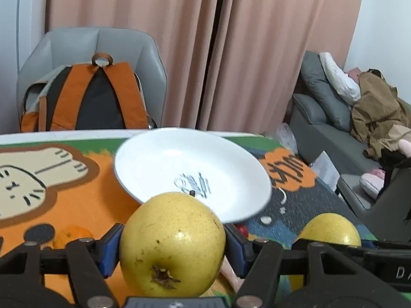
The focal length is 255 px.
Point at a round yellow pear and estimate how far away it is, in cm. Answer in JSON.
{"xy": [172, 246], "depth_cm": 10.8}
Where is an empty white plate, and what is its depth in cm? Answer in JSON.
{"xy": [143, 159], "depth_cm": 35.4}
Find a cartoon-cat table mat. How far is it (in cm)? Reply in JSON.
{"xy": [96, 199], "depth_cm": 30.2}
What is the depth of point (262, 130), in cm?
199.8
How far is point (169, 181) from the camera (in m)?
0.34
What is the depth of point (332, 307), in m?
0.05
